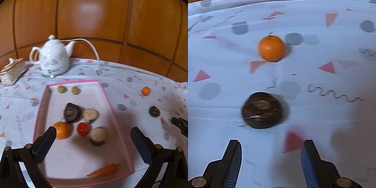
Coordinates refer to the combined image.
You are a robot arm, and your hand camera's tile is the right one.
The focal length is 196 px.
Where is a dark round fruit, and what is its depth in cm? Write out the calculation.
Pixel: (263, 114)
Endpoints: (241, 110), (283, 110)
Apparent span = 283 - 241 = 42 px
Physical span ≈ 4.4 cm
Depth = focal length * physical span / apparent span = 196 * 4.4 / 42 = 20.5 cm
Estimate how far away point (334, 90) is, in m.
0.24
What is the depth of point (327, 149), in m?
0.18
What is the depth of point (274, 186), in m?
0.16
